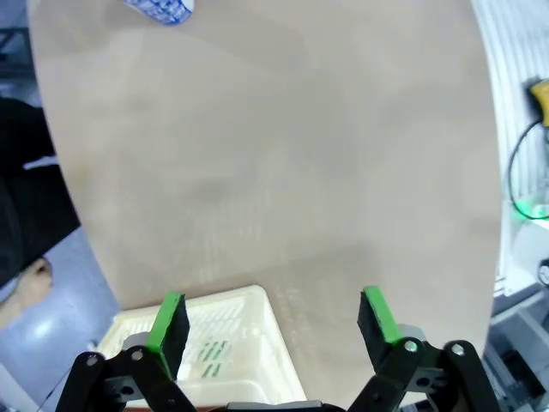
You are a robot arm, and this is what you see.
I'd like the distance from the camera to the point at column 233, row 69. In centimeters, please.
32.4
Kindly provide the distance between the point at column 225, row 182 and the point at column 448, row 28. In centimeters, please.
34.3
Depth estimate for the point at column 225, row 182, please. In centimeters, please.
36.8
Find the depth of the point at column 166, row 92. In centimeters, please.
33.4
Can you tell me whether the point at column 448, row 28 or the point at column 80, row 377 is closer to the camera?
point at column 80, row 377
